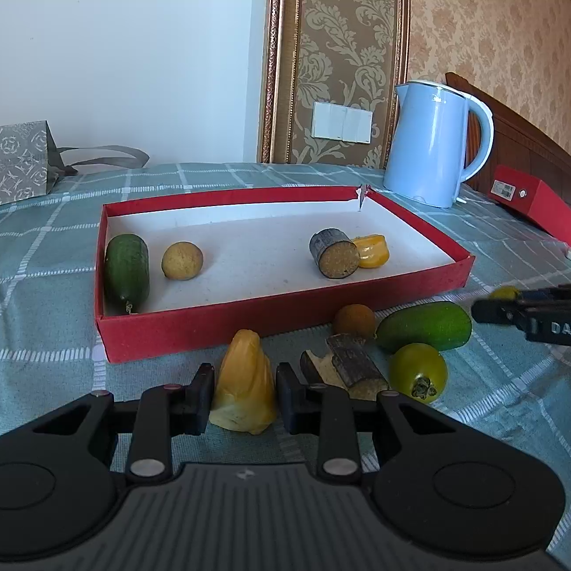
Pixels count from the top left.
Quick one: the small round fruit or the cut melon, which is farther out from the camera?
The small round fruit.

Which one is deeper in the image, the green checked cloth or the yellow wedge?
The yellow wedge.

How wide is the small round fruit, for grasping purposes?
Roughly 32 mm.

Tell me which of the dark cut stub and the tray is more distant from the lens.
The dark cut stub.

Quick one: depth of the cucumber?
Roughly 202 mm.

